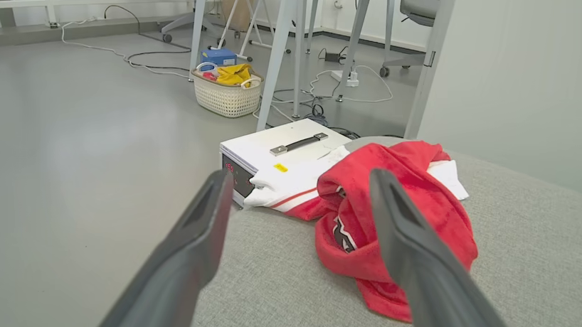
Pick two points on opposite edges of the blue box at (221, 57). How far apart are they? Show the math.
Real size ≈ 16.2 cm
Edges: (200, 57), (236, 57)
Size in the image = 236 − 200 = 36 px
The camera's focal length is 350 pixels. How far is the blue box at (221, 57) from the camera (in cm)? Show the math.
Depth = focal length × real size ÷ size in the image = 350 × 16.2 ÷ 36 = 157.5 cm
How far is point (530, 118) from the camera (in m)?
0.661
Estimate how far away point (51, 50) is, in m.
2.292
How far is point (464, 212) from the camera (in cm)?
25.9
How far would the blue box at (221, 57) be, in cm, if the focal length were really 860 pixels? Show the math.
Depth = focal length × real size ÷ size in the image = 860 × 16.2 ÷ 36 = 387.0 cm
